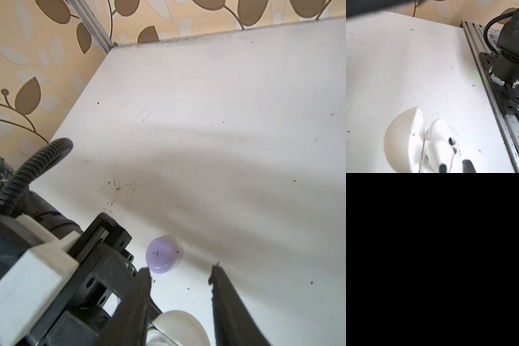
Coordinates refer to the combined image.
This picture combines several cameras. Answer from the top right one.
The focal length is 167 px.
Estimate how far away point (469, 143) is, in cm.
26.4
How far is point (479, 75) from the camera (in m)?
0.406
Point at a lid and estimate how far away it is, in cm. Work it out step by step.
Position in the image: (403, 140)
Opposite edges: (384, 138), (423, 144)
Apparent span = sqrt((423 - 384)**2 + (144 - 138)**2) = 39 px
Real span ~ 1.9 cm
Distance = focal length * real span / apparent span = 167 * 1.9 / 39 = 8.1 cm
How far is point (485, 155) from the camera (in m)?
0.255
